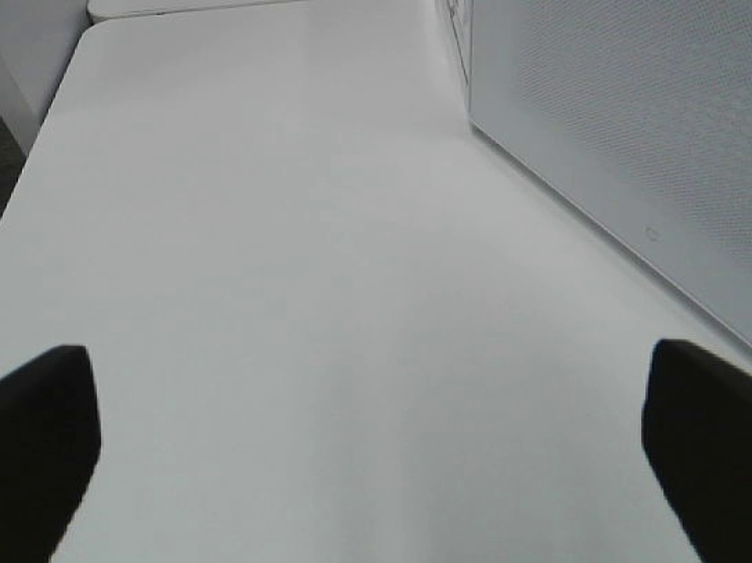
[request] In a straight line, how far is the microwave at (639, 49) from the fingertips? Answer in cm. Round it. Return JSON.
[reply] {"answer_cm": 29}
